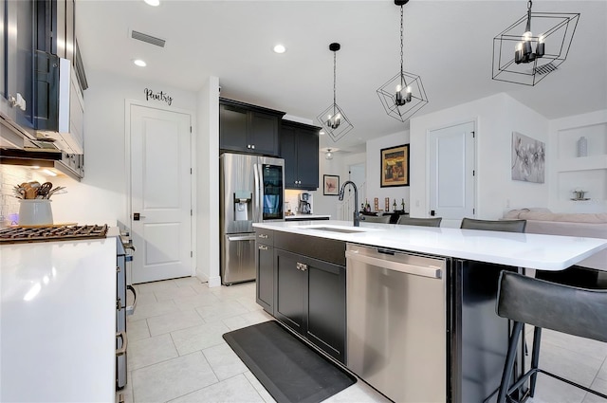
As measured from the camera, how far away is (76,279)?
0.85 meters

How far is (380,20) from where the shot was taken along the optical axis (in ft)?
8.19

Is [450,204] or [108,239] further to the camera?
[450,204]

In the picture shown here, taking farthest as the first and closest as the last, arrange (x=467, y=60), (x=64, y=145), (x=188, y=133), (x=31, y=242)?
(x=188, y=133), (x=467, y=60), (x=64, y=145), (x=31, y=242)

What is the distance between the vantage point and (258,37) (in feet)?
9.12

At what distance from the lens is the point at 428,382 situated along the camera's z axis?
126 centimetres

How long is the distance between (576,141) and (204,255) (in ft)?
23.5

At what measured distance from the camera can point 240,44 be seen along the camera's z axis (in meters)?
2.90

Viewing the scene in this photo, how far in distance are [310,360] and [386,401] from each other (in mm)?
577

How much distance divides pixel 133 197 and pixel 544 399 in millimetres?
4446

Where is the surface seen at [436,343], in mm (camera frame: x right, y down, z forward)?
(606, 647, 1235)

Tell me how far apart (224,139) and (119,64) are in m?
1.48

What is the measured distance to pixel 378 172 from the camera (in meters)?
6.67

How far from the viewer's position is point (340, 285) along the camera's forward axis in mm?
1760

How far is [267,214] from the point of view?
13.5ft

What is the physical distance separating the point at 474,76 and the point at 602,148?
3.64m

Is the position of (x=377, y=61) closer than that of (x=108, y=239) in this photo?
No

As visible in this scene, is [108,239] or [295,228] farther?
[295,228]

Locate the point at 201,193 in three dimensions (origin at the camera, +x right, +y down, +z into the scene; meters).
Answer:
(-1.49, -0.11, 3.96)

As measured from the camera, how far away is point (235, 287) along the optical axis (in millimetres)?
3619

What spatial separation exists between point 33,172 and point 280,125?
10.1 ft

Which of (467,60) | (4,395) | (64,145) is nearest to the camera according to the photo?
(4,395)

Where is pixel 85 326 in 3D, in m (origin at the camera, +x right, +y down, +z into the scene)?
(-0.44, 0.25, 0.55)
